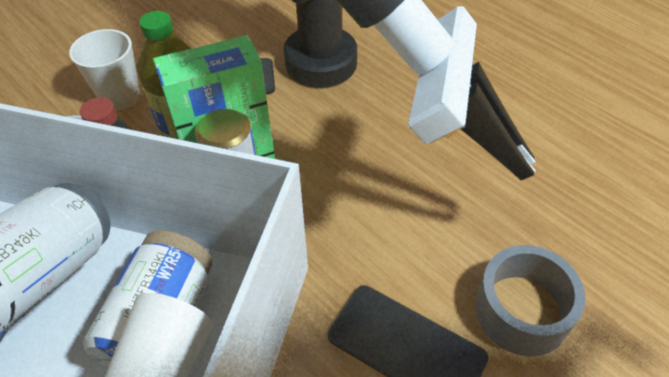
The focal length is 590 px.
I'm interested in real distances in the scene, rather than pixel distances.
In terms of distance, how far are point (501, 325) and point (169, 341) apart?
29.2 cm

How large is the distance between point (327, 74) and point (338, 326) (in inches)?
13.60

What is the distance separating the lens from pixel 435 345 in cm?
56.1

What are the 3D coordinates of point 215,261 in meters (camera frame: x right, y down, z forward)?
(-0.125, 0.077, 0.628)

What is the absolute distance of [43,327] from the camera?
0.585 m

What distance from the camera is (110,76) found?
71.9 cm

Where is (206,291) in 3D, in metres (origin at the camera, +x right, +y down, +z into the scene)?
(-0.130, 0.104, 0.606)

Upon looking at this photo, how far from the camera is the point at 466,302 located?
597 millimetres

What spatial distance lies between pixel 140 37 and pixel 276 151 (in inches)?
12.00

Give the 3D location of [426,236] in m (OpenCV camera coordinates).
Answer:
(0.102, 0.052, 0.646)

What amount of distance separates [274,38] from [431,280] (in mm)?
442

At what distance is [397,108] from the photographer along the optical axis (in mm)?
768

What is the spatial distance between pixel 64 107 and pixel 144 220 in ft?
0.837

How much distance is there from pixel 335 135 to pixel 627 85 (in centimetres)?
41.2

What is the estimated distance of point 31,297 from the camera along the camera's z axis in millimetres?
489

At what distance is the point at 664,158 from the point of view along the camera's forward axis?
711 mm

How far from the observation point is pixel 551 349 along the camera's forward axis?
556mm

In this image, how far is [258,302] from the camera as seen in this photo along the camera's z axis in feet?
1.496
